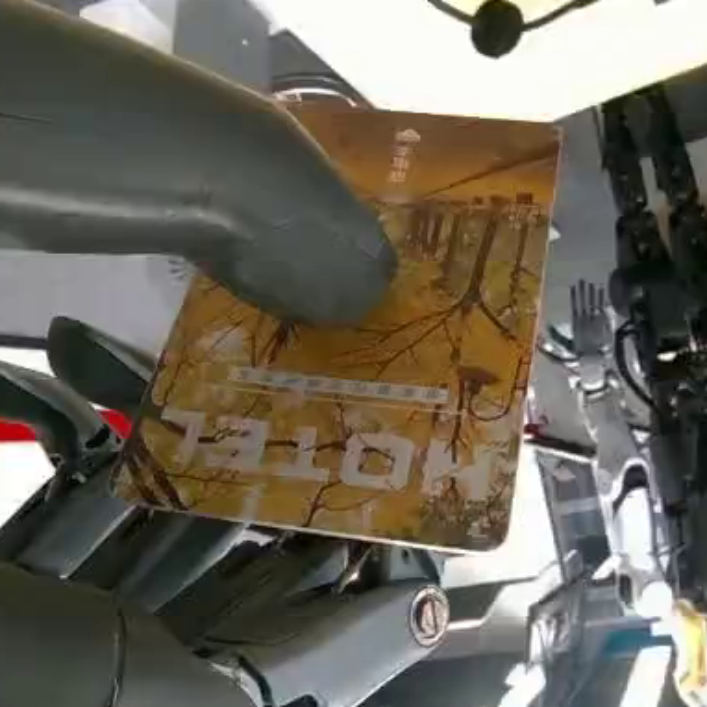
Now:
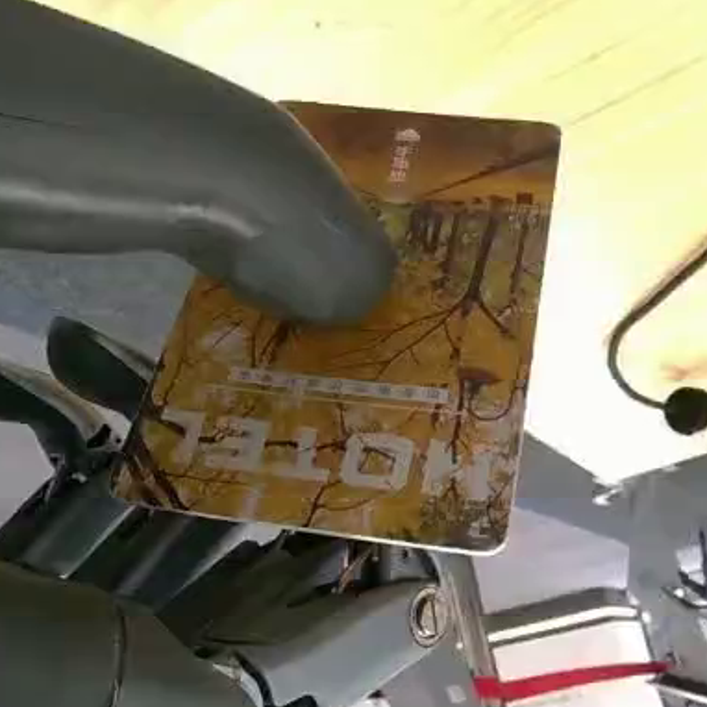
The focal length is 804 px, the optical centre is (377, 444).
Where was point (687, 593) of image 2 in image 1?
[555, 347]
